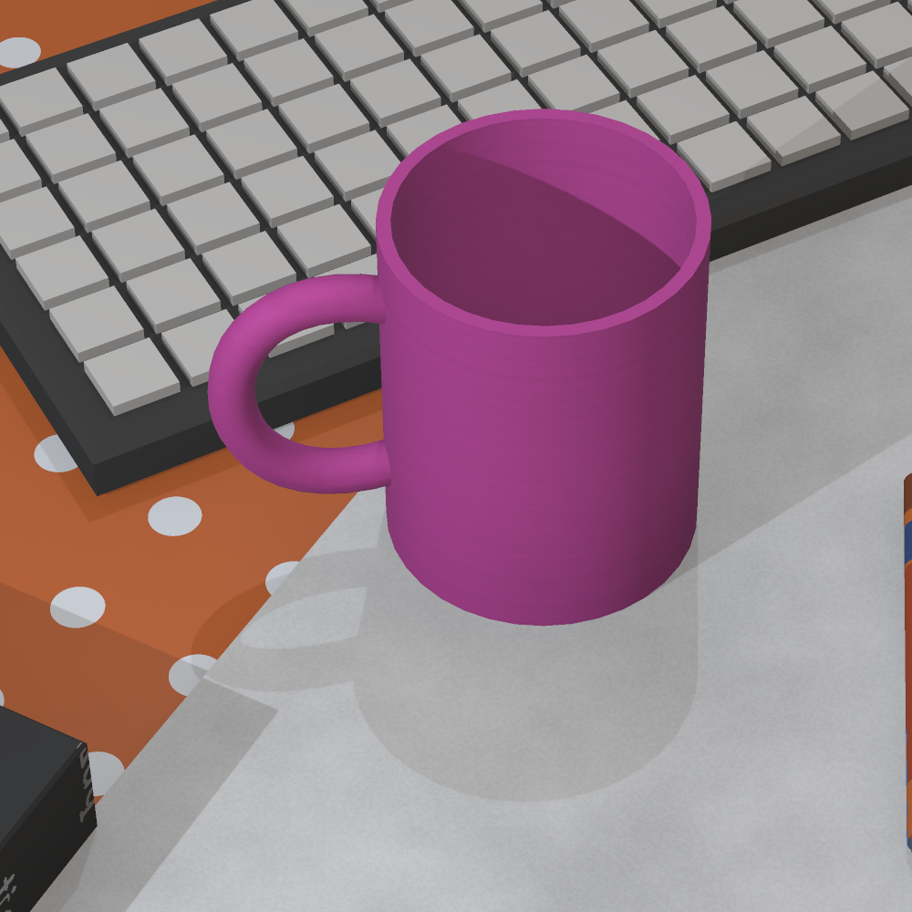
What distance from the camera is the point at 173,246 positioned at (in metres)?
0.88

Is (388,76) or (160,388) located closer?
(160,388)

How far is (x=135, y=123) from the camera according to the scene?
2.968ft

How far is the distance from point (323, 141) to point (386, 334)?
0.420ft

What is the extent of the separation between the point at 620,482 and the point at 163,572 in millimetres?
107

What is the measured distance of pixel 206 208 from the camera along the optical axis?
88.4cm

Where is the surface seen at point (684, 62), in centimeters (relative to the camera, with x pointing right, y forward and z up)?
(5.5, 92.2, 9.5)

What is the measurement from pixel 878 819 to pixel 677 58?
223 mm

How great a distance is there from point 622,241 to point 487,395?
0.07m

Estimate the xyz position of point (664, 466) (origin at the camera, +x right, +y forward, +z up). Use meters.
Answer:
(0.043, 0.794, -0.002)

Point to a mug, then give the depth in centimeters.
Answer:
(509,413), 76.8 centimeters

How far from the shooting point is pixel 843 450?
2.783 ft

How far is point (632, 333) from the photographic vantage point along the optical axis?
75.7 centimetres

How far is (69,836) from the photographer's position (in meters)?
0.77

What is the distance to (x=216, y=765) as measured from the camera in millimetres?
788

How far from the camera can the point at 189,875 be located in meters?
0.77

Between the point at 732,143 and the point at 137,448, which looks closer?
the point at 137,448

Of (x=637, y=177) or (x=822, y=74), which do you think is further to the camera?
(x=822, y=74)
